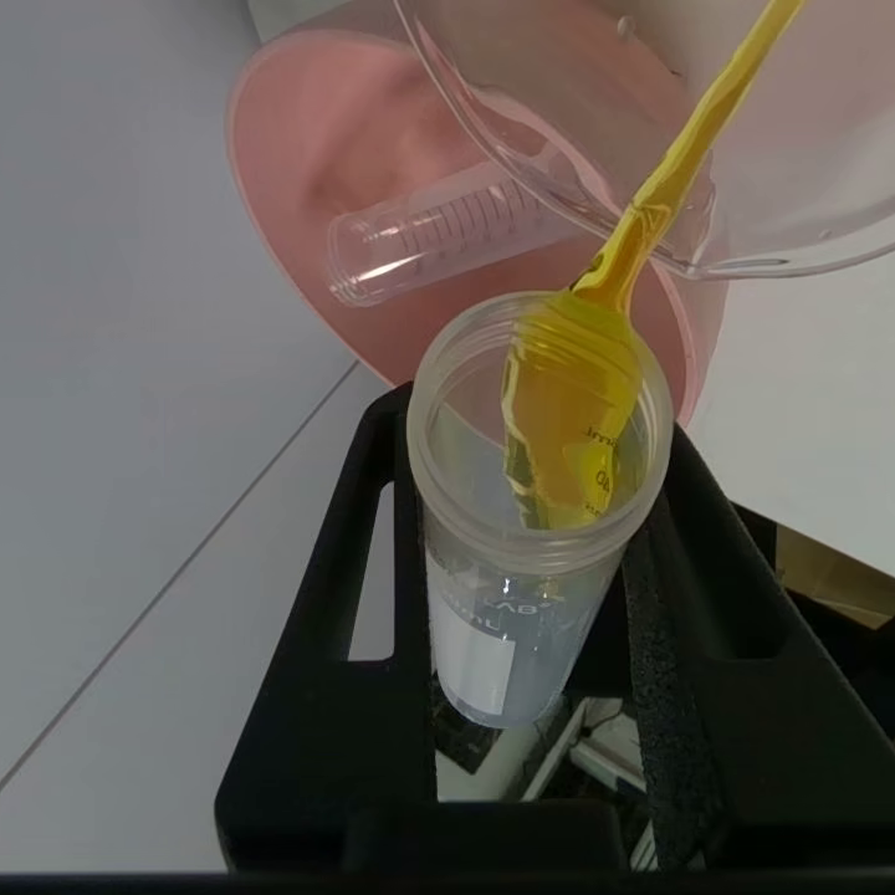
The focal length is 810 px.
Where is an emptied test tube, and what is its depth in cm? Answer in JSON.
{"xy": [466, 221], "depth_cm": 24.6}
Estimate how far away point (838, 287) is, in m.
0.239
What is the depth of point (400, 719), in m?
0.073
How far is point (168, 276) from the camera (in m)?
0.318
